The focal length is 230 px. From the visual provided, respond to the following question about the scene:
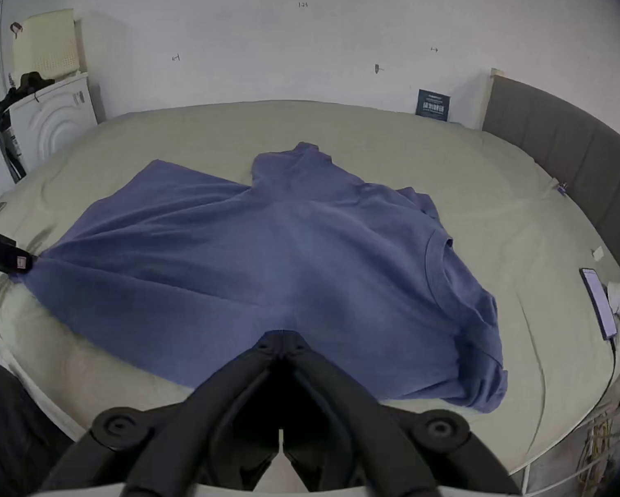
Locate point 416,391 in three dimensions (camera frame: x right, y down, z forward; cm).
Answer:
(9.2, 12.0, 16.2)

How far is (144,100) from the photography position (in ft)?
2.965

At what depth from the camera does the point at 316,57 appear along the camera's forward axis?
808 millimetres

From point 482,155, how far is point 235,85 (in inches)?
42.17

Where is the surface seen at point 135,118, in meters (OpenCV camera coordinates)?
(-0.833, -0.616, 0.786)

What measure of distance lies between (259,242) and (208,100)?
1.114 m

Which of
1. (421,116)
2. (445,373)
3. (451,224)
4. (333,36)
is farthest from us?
(421,116)

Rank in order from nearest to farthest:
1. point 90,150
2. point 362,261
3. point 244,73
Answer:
point 362,261 → point 90,150 → point 244,73

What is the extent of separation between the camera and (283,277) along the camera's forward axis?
22.1 cm

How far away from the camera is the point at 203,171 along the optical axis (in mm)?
374

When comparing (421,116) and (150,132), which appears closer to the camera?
(150,132)

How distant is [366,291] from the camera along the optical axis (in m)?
0.218

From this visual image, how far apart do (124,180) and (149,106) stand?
1026 millimetres

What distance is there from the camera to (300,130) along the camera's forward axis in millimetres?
565

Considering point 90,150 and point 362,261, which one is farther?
point 90,150

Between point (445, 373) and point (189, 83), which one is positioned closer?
point (445, 373)

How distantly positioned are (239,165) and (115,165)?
343 millimetres

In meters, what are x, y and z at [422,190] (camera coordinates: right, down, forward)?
(0.199, -0.097, 0.373)

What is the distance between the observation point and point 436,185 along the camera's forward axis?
0.393 meters

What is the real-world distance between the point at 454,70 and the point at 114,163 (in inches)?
55.68

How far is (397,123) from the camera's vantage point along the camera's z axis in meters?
0.717

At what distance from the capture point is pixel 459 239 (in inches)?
11.54

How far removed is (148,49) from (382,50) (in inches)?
46.50
